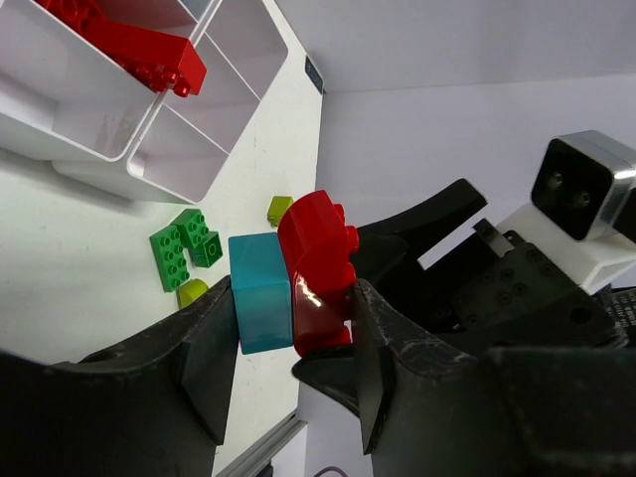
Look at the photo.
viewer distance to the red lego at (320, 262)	0.127 meters
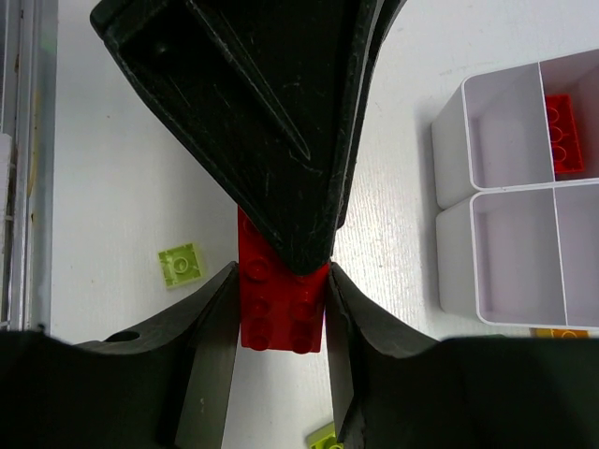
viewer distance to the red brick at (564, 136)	0.282 meters
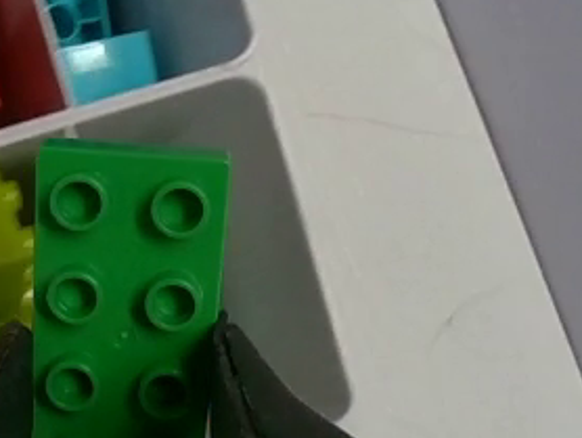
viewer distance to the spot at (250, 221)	0.231 meters
